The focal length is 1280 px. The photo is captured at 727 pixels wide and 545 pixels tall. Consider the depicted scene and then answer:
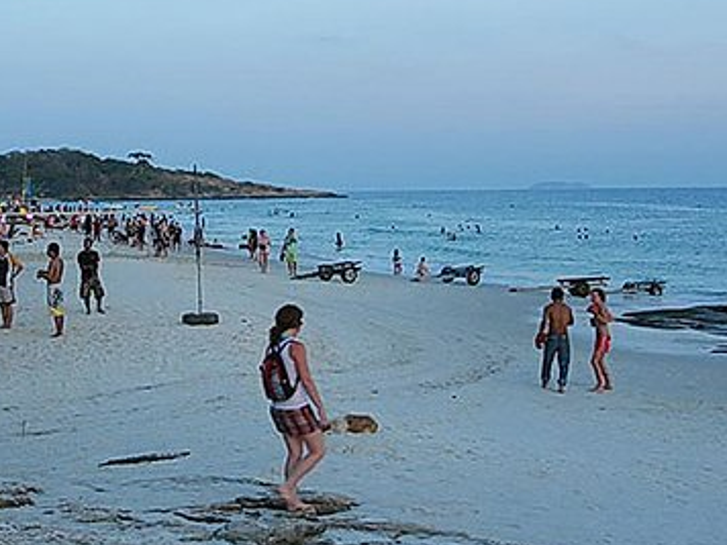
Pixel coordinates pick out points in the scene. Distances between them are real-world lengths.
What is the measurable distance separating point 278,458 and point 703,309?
25653 mm

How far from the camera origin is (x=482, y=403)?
1586cm

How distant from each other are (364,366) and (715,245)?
62295 millimetres

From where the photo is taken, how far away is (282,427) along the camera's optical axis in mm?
8475

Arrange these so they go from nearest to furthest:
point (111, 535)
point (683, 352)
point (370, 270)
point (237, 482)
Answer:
point (111, 535) → point (237, 482) → point (683, 352) → point (370, 270)

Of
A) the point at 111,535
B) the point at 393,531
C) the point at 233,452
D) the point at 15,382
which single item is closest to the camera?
the point at 111,535

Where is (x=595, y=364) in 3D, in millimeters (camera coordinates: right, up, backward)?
(3139, -1259, -17887)

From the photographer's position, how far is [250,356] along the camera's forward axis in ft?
61.0

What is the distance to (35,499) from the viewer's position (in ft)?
25.9

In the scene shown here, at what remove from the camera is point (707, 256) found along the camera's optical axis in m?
68.4

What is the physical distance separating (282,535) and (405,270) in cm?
4661

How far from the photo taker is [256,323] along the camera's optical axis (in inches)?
916

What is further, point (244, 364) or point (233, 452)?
point (244, 364)

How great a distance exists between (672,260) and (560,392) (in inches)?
1972

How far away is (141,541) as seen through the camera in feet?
21.1

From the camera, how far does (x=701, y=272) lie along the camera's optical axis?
185ft

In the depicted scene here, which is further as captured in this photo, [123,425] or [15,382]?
[15,382]

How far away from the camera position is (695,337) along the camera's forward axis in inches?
1102

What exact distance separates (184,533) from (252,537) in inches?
15.2

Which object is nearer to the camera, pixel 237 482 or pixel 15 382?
pixel 237 482

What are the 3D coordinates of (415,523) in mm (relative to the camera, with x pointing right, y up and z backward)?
(342, -1668, -8545)

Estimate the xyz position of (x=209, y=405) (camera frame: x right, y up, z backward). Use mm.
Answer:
(-1737, -1500, -14324)

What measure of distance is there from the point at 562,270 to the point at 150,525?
166 feet
